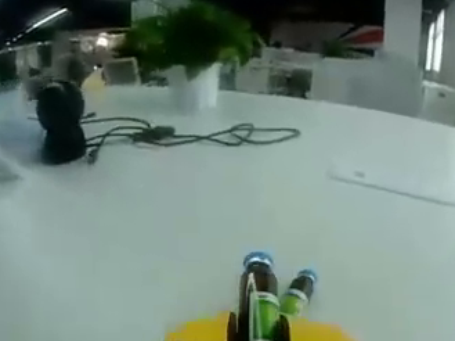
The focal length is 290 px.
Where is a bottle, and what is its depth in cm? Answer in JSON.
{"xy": [260, 305], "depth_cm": 10.3}
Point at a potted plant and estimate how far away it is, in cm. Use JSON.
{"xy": [187, 42], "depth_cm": 66.8}
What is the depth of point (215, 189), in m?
0.365
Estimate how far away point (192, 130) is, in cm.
60.2
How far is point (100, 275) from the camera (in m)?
0.208
